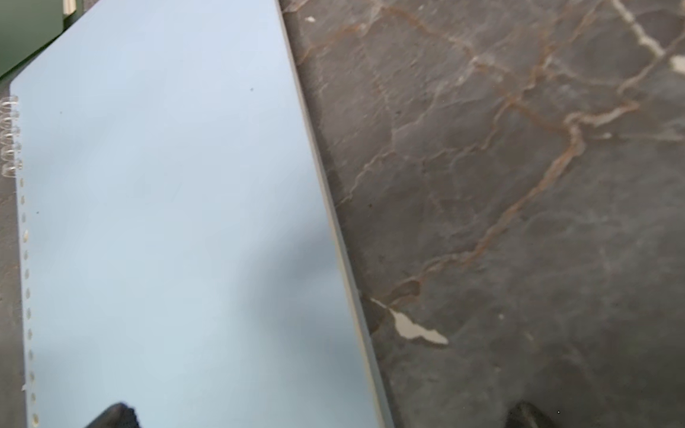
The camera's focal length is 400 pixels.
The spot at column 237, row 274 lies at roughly 139 mm from the camera.
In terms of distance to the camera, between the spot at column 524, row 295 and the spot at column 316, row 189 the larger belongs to the spot at column 316, row 189.
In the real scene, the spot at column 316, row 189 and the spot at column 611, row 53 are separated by 84 mm, point to point.
